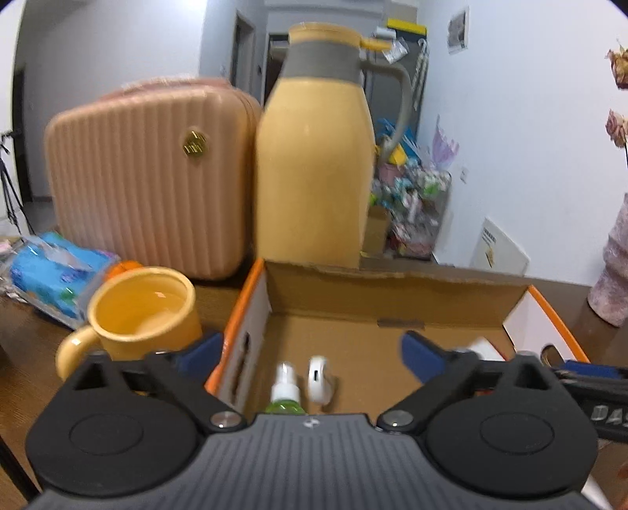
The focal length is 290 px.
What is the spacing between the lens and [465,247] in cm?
148.2

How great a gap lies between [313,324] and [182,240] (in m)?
0.18

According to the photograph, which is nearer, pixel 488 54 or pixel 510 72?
pixel 510 72

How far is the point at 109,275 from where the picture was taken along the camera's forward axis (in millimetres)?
282

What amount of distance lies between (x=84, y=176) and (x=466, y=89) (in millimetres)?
1976

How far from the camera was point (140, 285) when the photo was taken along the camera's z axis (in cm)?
24.1

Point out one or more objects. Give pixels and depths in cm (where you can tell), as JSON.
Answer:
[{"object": "tall yellow jug", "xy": [314, 157], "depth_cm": 27.6}, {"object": "pink ribbed case", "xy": [149, 173], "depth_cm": 27.8}, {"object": "yellow mug", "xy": [145, 310], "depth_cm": 24.8}, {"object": "open cardboard box", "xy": [393, 294], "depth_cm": 30.7}, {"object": "green spray bottle", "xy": [285, 392], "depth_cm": 20.8}, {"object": "blue tissue pack", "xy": [51, 271]}]

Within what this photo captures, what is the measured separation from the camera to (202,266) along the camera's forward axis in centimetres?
33.6

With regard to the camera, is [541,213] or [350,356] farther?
[541,213]

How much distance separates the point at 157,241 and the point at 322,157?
217mm

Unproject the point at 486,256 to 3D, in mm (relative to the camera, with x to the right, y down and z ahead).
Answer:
(821, -26, 1220)

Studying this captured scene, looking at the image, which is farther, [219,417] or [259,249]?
[259,249]

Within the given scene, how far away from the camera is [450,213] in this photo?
1744 millimetres

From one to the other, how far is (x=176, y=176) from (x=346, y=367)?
10.35 inches

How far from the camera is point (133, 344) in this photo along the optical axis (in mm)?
175

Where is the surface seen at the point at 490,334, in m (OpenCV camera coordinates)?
(0.224, 0.092, 0.314)

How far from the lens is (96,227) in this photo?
1.021ft

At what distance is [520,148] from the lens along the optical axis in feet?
3.17
